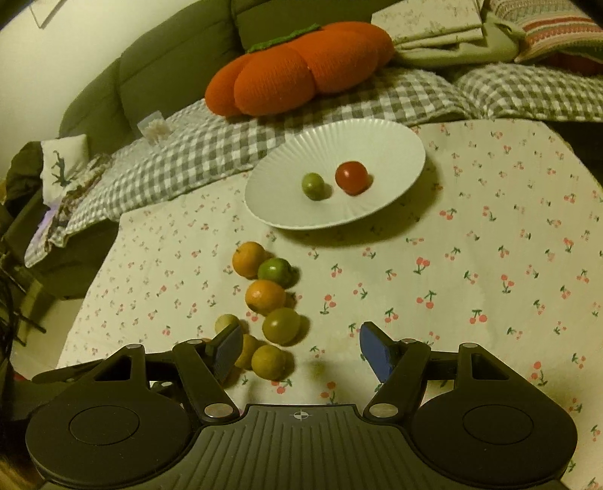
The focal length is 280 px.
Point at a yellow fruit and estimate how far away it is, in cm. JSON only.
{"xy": [268, 362], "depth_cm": 19.6}
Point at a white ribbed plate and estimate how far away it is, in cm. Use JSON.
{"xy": [392, 147], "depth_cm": 30.1}
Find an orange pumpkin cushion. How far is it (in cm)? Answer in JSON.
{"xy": [297, 68], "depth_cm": 33.4}
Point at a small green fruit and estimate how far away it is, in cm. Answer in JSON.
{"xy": [312, 185], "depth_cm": 30.7}
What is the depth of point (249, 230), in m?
0.33
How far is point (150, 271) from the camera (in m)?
0.36
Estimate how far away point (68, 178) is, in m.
0.92
